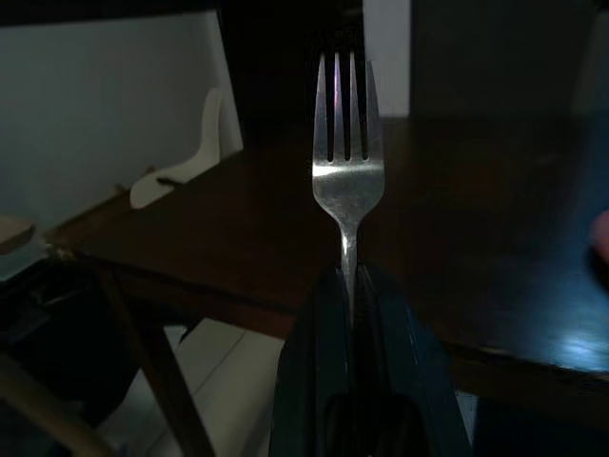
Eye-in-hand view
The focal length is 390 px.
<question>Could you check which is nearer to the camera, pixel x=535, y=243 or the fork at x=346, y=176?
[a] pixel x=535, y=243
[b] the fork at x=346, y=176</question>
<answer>b</answer>
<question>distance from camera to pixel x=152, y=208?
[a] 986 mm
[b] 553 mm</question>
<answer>b</answer>
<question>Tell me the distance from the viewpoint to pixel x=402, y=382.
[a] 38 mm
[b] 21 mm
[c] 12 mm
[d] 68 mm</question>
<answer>d</answer>
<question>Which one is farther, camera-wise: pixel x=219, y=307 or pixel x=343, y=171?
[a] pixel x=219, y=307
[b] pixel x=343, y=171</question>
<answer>a</answer>
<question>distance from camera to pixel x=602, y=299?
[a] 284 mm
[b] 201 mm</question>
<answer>a</answer>
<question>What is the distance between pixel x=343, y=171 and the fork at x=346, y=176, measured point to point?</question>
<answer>2 mm</answer>
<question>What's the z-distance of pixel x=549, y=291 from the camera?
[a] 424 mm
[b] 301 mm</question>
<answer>b</answer>
